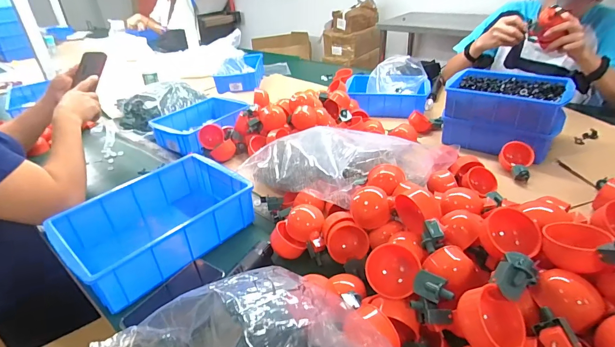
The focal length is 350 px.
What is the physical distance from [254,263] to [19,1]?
1.340 metres

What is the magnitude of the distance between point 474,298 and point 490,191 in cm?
43.4

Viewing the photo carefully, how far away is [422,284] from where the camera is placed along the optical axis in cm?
39.5

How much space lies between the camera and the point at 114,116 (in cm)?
116.5

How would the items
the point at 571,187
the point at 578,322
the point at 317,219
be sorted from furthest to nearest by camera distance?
the point at 571,187, the point at 317,219, the point at 578,322

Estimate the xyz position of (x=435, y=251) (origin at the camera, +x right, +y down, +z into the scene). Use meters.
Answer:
(0.162, 0.099, 0.444)

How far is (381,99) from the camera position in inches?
40.58

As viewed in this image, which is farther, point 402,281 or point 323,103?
point 323,103

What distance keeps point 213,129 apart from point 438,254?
64.1 centimetres

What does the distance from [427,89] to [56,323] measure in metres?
1.141

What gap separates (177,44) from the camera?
1.826 meters

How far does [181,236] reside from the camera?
0.563 metres

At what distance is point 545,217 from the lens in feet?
1.550

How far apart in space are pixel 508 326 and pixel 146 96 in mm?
1104

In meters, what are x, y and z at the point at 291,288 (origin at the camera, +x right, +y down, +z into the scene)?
(-0.016, 0.113, 0.346)

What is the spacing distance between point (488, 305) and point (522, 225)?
115mm

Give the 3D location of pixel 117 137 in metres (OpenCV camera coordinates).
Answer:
(-0.557, -0.105, 1.028)

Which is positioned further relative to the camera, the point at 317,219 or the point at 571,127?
the point at 571,127

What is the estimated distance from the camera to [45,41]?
1.321 meters

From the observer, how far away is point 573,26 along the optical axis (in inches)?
32.09

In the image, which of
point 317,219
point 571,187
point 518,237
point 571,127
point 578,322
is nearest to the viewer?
point 578,322

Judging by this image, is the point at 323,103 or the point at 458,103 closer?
the point at 458,103

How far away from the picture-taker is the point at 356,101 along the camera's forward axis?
1.053 m
